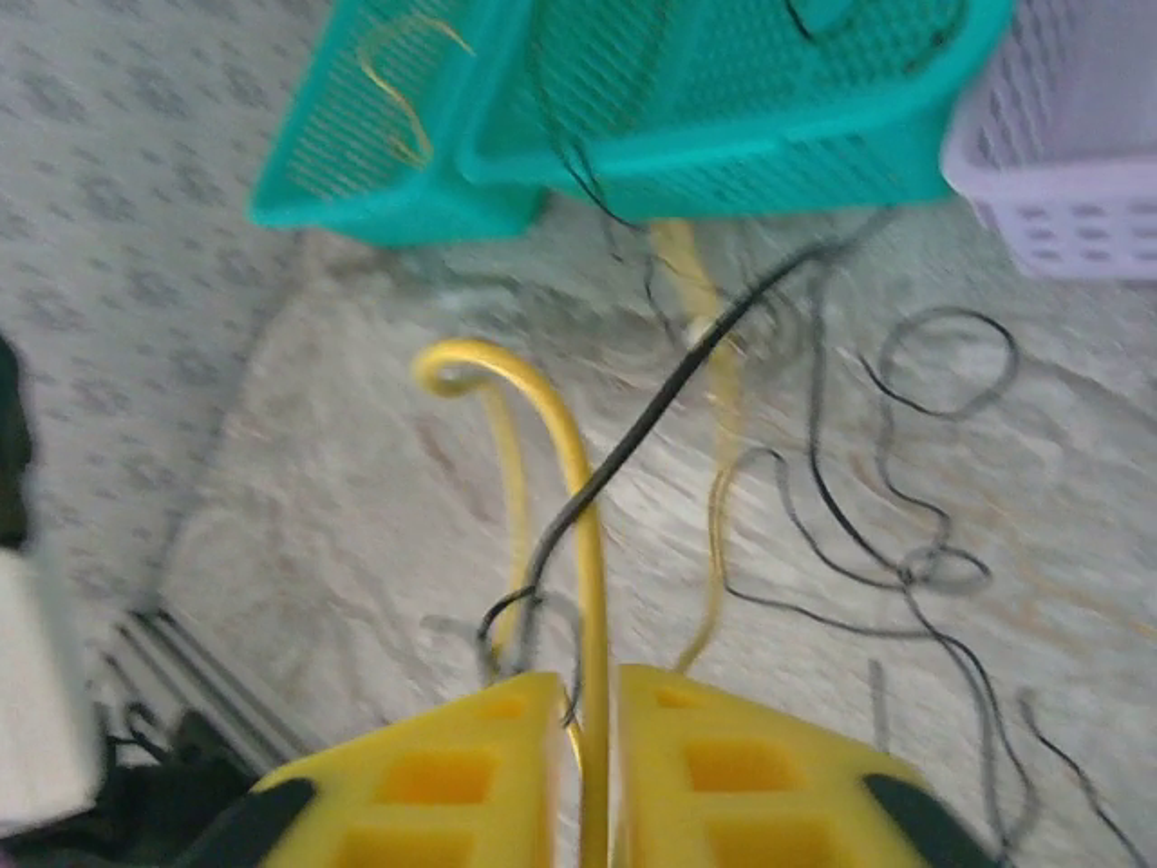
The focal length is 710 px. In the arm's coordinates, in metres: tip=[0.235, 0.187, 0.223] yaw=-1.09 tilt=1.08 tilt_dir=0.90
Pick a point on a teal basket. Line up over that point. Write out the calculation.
Teal basket: pixel (700, 107)
Where the gripper would land: (963, 764)
Offset right in the image ≈ -0.048 m
Offset up in the image ≈ 0.359 m
Image right, in the arm's axes = (cos(yaw), sin(yaw)) = (cos(-1.09), sin(-1.09)) = (0.462, -0.887)
Image up, in the arm's axes = (-sin(yaw), cos(yaw)) = (0.887, 0.462)
Move = offset right × image right + offset up × image up = -0.048 × (0.462, -0.887) + 0.359 × (0.887, 0.462) = (0.296, 0.208) m
Target = tip + move = (0.235, 0.187) + (0.296, 0.208) = (0.531, 0.395) m
Distance to move = √(0.296² + 0.208²) = 0.362 m
Already lined up (within 0.02 m)? 0.362 ≥ 0.02, so no
